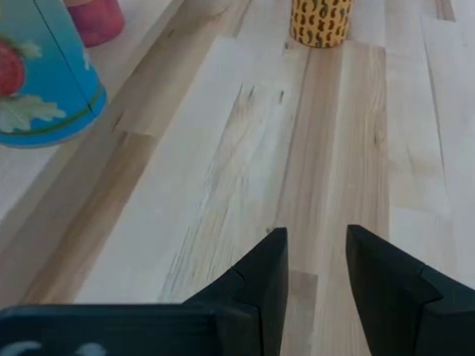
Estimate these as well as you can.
Q1. How far do the arm's fingertips sit from the teal can? Answer in cm. Number only.
A1. 16.2

